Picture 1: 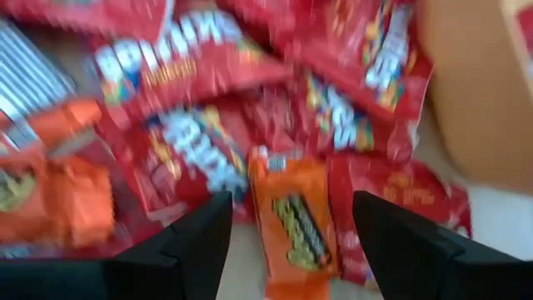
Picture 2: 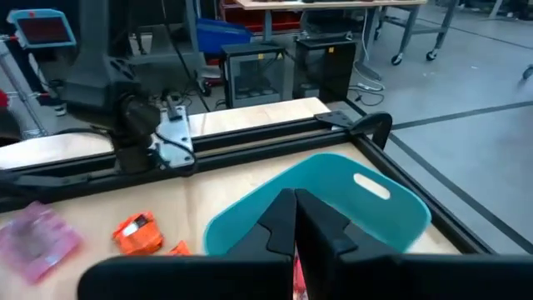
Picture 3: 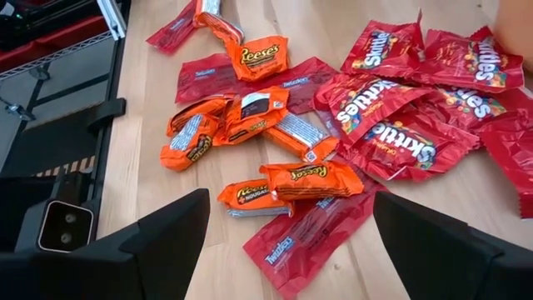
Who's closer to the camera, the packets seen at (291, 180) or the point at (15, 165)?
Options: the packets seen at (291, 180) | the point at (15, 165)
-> the packets seen at (291, 180)
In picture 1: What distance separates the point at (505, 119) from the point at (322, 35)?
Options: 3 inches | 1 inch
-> 3 inches
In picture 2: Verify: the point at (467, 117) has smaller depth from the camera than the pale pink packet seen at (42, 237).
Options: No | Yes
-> No
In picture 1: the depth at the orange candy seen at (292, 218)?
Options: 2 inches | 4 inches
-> 4 inches
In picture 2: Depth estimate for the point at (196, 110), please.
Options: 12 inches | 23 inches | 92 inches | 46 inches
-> 92 inches
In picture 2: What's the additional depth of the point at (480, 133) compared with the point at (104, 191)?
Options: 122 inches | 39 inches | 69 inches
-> 69 inches
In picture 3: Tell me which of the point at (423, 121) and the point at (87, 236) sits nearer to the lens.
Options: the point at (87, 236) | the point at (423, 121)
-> the point at (423, 121)
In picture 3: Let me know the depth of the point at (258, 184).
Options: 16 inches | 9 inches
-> 9 inches
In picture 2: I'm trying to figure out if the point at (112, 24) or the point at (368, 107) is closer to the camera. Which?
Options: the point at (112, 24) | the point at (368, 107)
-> the point at (112, 24)
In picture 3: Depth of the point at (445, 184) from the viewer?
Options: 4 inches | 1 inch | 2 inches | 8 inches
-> 8 inches
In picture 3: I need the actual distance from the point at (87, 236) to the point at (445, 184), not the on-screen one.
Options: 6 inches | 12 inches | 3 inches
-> 12 inches
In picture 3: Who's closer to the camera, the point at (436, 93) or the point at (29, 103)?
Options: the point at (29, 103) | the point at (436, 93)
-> the point at (436, 93)
